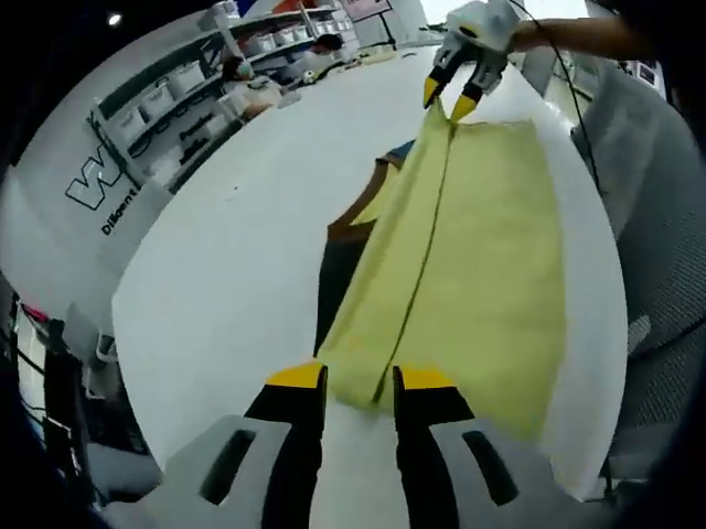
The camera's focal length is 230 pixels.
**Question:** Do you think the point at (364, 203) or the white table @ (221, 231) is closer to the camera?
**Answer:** The point at (364, 203) is nearer.

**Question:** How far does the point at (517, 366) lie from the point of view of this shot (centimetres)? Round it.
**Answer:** Its depth is about 11 centimetres.

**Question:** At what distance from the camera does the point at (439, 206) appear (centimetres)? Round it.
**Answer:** It's 21 centimetres away.

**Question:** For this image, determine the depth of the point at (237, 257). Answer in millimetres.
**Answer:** Roughly 274 millimetres from the viewpoint.

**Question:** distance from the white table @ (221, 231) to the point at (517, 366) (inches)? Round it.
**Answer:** Straight line: 16 inches.

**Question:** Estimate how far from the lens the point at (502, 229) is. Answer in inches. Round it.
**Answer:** 7 inches, roughly.

